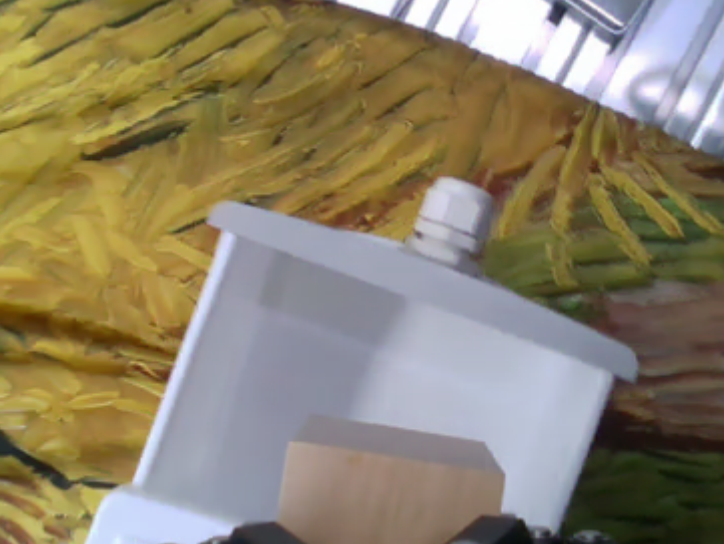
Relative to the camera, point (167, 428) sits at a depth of 34.0 cm.
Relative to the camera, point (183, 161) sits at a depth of 52.5 cm.
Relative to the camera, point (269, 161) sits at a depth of 52.2 cm.
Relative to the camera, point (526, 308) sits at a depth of 33.2 cm.
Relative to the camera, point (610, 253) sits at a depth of 51.0 cm.
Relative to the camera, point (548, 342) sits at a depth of 33.3 cm.
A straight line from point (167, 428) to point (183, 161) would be 22.3 cm long.
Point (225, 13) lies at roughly 51.8 cm from the camera.
